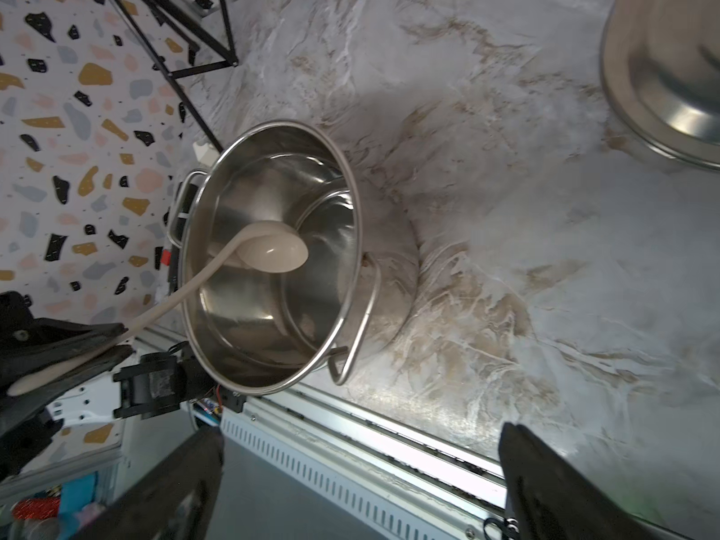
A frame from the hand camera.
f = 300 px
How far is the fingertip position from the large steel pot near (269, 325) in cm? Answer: 34.2
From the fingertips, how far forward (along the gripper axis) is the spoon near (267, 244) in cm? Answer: 21.5
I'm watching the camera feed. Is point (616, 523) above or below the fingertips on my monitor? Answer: below
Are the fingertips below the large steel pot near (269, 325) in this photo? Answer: yes
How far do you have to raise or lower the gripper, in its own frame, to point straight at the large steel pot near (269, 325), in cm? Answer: 16.0 down
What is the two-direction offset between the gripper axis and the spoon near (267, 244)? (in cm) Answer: 9.9 left, then 2.6 down
